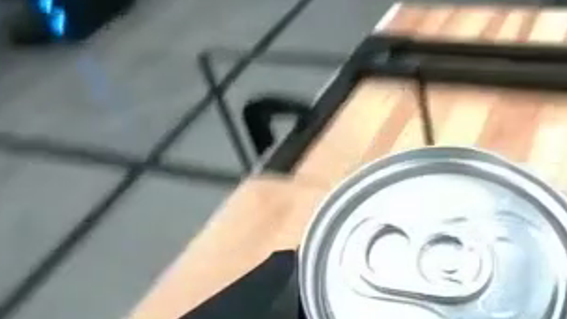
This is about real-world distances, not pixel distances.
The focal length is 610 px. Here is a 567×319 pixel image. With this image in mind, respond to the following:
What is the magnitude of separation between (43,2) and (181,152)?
4.768 ft

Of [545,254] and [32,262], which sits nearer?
[545,254]

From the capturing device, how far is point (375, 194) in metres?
0.110

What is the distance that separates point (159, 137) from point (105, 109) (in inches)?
17.07

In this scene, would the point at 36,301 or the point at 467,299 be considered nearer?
the point at 467,299

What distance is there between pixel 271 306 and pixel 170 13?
11.155 ft

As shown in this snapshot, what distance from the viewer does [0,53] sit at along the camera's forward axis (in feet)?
11.562

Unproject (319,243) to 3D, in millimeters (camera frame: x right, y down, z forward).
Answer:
(7, 15, 106)

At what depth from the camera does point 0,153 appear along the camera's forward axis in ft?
8.782

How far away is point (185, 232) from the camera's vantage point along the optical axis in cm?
187.7

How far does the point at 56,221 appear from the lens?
214.8 cm

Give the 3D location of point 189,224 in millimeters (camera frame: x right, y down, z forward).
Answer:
(-272, 198, 1899)

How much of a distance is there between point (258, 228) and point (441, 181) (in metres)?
0.513

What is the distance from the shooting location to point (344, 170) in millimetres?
672

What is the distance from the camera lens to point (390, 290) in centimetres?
9.9

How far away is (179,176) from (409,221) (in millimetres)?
2067

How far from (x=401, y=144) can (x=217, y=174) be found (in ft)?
4.747

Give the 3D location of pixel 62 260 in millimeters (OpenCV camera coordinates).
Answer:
(-652, 307, 1966)

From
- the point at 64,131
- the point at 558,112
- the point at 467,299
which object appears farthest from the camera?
the point at 64,131

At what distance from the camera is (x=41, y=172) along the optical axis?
96.09 inches

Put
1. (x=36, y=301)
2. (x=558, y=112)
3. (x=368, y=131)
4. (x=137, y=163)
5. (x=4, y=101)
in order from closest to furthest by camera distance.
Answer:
(x=558, y=112), (x=368, y=131), (x=36, y=301), (x=137, y=163), (x=4, y=101)

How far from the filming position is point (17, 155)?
8.582 ft
